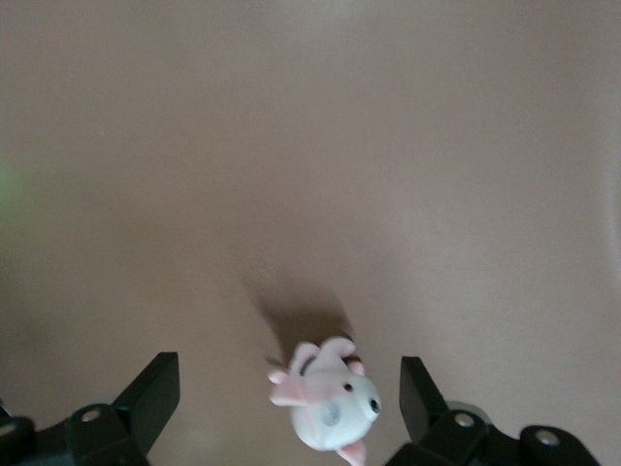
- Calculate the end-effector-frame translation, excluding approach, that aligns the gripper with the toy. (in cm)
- right: 3.3 centimeters, down: 17.0 centimeters
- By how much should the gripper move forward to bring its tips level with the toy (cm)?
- approx. 30.1 centimeters
